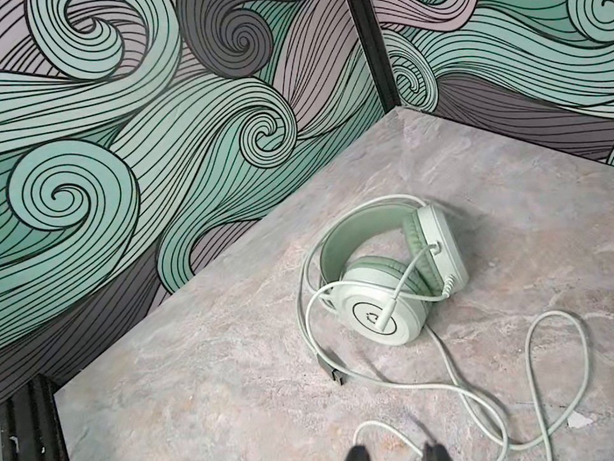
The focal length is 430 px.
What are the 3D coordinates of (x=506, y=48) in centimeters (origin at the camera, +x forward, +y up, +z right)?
(57.5, 24.8, 29.0)

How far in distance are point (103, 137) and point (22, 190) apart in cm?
11.4

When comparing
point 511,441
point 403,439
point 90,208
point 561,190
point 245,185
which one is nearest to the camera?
point 511,441

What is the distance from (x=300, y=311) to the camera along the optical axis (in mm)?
586

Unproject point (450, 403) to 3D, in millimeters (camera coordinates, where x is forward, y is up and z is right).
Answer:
(411, -161, 145)

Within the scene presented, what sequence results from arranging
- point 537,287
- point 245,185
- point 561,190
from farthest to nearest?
point 245,185, point 561,190, point 537,287

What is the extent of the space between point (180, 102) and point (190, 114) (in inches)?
0.89

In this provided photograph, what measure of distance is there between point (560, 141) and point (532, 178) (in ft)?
0.294

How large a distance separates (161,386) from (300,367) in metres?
0.198

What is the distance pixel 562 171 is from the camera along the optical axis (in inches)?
21.23

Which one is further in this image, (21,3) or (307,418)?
(21,3)

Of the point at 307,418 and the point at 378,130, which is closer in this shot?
the point at 307,418

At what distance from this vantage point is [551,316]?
417 millimetres

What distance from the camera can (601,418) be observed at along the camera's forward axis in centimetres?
33.7

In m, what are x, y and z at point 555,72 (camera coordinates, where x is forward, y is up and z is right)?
(0.527, 0.203, 0.339)

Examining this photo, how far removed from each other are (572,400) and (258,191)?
602 millimetres

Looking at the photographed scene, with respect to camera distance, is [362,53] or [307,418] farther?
[362,53]

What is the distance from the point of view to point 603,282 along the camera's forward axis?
41.2 centimetres

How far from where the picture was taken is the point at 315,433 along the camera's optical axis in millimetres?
463

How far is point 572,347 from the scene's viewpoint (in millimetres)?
386

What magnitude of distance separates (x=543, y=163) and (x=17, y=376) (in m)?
0.821

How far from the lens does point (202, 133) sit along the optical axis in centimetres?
73.3

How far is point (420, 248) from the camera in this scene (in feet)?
1.457
